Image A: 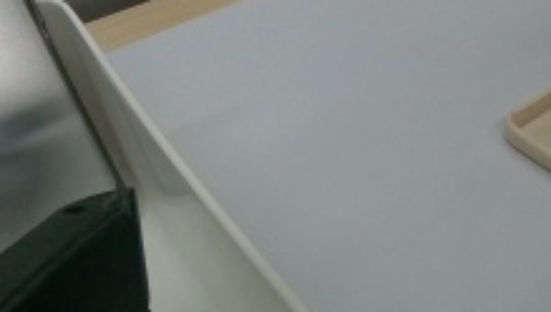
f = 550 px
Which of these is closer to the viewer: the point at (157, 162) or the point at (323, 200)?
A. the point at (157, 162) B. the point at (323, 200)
A
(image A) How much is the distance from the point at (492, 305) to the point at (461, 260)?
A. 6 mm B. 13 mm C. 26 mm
C
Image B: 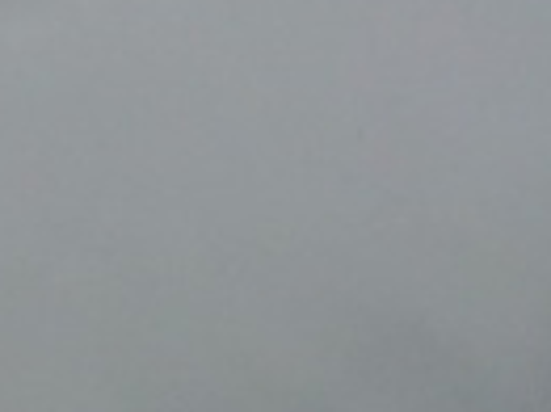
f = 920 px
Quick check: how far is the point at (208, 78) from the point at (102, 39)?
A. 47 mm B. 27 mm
A
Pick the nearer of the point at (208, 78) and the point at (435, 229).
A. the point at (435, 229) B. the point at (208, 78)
A
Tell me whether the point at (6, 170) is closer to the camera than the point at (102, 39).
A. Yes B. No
A
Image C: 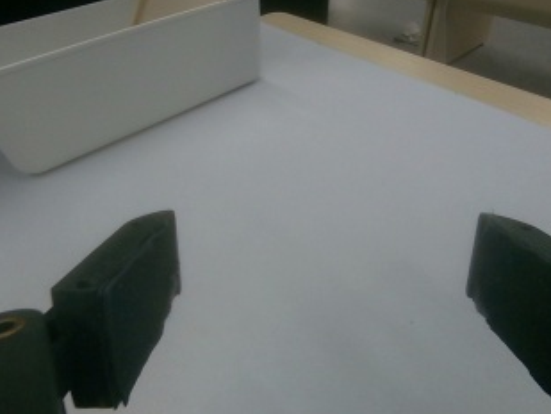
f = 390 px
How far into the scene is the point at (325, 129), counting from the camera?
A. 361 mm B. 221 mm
A
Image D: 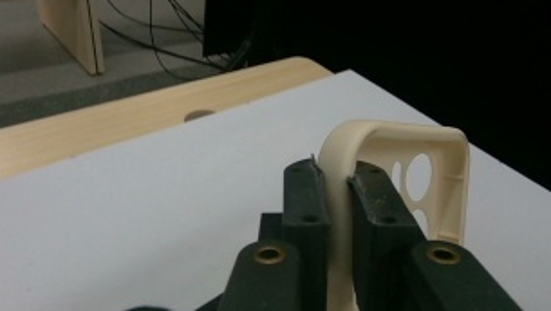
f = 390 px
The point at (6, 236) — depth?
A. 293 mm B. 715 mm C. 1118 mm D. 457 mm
A
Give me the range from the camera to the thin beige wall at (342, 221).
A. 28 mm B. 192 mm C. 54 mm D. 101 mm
D
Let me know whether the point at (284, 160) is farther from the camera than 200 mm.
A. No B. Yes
B
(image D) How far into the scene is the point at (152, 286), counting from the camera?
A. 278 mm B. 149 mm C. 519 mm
A
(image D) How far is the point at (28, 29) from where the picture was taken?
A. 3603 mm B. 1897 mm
B
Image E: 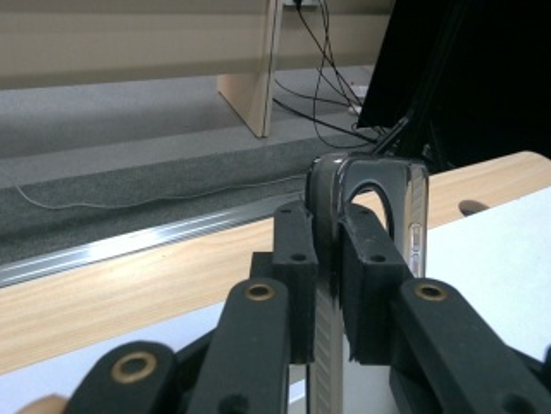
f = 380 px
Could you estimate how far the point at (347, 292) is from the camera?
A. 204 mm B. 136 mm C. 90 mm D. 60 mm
C
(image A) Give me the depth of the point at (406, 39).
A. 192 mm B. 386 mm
B
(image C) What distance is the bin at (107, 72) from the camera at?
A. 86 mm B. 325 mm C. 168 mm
B
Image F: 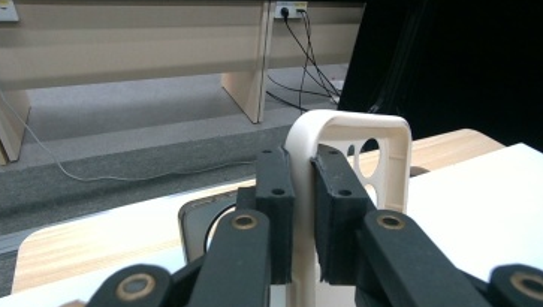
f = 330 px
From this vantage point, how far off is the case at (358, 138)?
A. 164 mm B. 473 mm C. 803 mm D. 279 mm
A
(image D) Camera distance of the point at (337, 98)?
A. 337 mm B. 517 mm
B
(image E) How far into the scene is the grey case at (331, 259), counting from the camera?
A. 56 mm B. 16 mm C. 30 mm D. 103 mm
D
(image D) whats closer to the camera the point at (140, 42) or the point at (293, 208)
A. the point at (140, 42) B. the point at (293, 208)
B
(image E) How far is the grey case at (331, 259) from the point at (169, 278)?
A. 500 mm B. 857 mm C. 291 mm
C
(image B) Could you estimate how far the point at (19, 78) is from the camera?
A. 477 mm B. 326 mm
B
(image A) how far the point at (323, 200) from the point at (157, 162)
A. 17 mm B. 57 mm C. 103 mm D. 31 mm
C
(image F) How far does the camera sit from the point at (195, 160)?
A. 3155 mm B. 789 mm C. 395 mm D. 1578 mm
D
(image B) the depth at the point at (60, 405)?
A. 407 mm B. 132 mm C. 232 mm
C
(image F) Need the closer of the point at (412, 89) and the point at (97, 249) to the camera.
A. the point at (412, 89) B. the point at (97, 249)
B
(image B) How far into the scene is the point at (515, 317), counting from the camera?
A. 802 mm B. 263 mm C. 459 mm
B
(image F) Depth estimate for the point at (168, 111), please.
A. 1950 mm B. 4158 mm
A
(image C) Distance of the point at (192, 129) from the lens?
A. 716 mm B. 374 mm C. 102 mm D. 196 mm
B
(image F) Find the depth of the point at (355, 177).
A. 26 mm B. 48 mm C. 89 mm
C
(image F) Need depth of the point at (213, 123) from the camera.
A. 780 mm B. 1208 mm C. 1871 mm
C
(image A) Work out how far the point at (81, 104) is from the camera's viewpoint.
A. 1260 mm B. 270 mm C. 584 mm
B
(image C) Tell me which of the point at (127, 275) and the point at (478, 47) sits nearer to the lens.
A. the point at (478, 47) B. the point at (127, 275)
B
